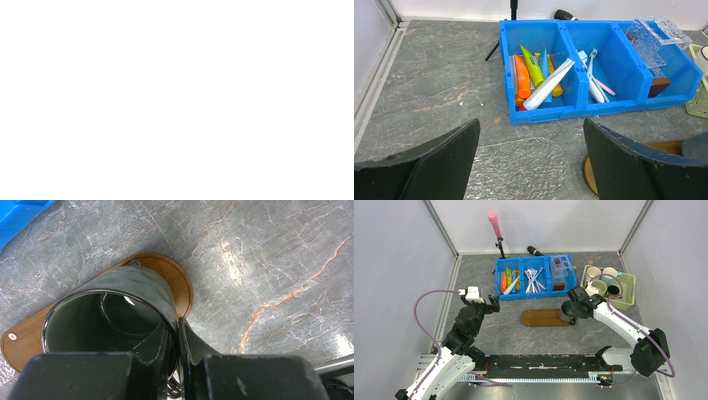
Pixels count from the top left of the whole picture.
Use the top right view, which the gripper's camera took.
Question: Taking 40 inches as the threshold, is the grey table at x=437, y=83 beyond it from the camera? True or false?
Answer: false

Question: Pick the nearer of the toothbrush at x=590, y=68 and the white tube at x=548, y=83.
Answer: the white tube

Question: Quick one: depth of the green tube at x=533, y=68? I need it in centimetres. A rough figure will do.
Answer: 43 centimetres

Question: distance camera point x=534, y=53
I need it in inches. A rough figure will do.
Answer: 20 inches

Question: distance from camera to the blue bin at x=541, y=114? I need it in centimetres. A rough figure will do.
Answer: 37 centimetres

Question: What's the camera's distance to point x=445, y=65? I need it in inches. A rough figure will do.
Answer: 19 inches

